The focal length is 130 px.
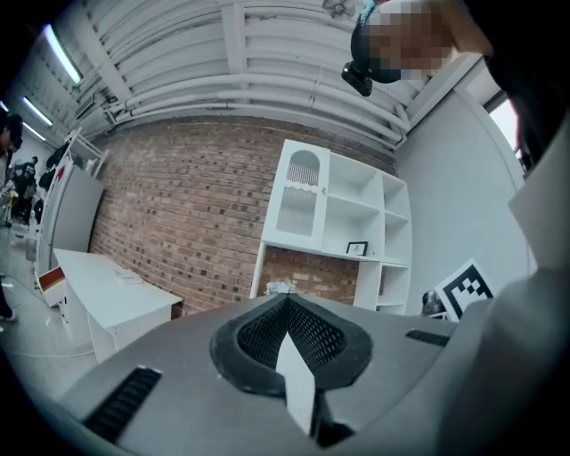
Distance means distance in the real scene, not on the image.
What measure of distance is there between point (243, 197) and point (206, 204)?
30.4 cm

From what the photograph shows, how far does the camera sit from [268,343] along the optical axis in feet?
0.24

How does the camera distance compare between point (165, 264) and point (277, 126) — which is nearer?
point (165, 264)

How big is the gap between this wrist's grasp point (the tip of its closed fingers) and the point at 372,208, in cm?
87.0

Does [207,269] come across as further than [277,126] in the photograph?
No

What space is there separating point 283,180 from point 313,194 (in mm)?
178

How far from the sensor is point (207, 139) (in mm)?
1084

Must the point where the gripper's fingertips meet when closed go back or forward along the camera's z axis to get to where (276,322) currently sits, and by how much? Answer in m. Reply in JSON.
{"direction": "back", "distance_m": 0.025}

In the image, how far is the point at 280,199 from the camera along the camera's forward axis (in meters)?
0.68

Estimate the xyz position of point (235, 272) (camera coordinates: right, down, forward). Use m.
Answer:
(-0.352, 0.323, 0.881)

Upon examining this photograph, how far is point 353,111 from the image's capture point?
1.06 m

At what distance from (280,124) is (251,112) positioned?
36.5 cm

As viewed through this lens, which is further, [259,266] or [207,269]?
[207,269]

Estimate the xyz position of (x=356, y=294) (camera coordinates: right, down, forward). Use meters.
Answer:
(0.507, 0.491, 0.839)

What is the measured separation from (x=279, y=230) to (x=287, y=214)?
0.304ft

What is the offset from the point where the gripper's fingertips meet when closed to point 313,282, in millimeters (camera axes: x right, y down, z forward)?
(195, 360, 813)

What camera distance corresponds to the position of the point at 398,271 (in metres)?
0.78

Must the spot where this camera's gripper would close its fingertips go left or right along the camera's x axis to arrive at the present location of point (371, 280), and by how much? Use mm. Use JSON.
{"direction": "right", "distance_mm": 531}

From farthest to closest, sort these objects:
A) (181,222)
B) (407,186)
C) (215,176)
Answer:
(407,186)
(215,176)
(181,222)

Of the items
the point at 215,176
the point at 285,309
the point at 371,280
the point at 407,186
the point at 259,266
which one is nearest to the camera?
the point at 285,309

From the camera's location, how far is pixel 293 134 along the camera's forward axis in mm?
1197

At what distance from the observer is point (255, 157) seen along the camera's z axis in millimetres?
1089

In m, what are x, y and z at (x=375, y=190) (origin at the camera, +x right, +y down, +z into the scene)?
(0.644, -0.259, 0.848)

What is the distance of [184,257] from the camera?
33.56 inches

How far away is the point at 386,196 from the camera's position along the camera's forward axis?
102.6 cm

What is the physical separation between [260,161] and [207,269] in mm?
959

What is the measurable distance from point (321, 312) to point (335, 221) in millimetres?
964
